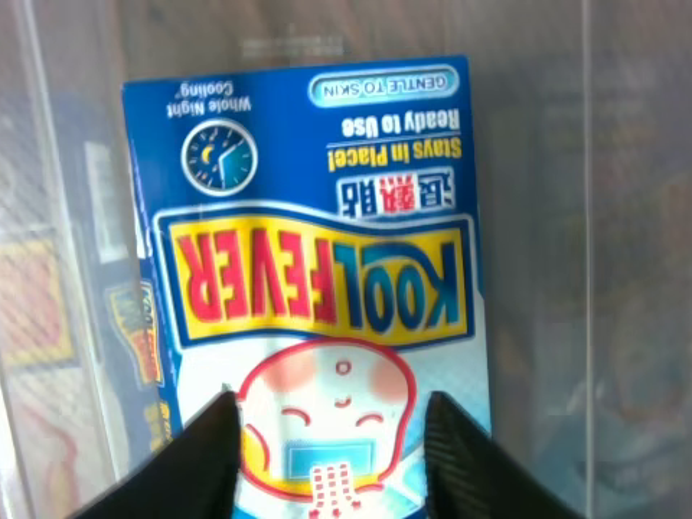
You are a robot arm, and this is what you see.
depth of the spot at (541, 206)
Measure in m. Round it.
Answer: 0.19 m.
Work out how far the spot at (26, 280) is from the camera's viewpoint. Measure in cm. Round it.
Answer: 15 cm.
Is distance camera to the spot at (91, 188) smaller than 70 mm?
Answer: No.
